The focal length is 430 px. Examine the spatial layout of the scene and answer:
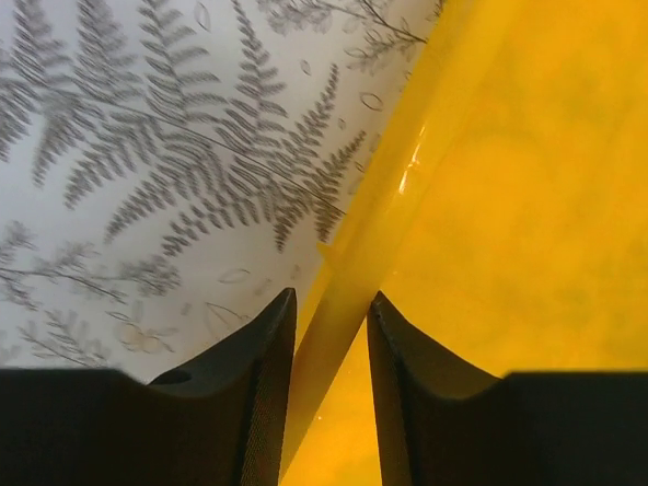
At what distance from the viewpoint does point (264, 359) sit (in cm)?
8.8

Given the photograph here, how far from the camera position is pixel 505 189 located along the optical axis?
0.199 m

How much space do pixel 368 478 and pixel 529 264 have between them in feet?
0.475

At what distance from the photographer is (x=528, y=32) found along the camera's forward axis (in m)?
0.178

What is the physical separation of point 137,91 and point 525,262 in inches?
7.51

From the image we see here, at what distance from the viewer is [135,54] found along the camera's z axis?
0.150 m

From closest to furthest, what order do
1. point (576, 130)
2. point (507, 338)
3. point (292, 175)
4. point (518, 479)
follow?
point (518, 479), point (292, 175), point (576, 130), point (507, 338)

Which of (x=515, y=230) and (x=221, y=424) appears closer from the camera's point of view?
(x=221, y=424)

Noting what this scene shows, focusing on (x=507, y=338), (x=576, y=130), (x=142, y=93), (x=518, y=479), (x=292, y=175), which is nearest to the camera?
(x=518, y=479)

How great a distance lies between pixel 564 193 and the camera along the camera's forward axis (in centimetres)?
20.7

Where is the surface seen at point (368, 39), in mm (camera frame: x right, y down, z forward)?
(17, -79, 166)

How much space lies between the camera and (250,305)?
188mm

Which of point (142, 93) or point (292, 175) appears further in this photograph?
point (292, 175)

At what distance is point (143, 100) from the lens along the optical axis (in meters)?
0.154

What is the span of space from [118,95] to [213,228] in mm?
58

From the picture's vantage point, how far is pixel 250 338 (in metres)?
0.097

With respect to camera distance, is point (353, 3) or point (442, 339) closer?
point (353, 3)

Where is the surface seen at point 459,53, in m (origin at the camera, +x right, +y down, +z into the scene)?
(0.044, -0.062, 0.138)

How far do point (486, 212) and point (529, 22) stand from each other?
0.272ft

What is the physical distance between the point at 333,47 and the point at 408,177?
6.4cm

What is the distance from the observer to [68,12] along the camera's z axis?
0.465 feet

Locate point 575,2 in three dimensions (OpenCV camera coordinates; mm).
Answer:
(107, -103, 179)

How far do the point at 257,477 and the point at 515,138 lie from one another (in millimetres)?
178
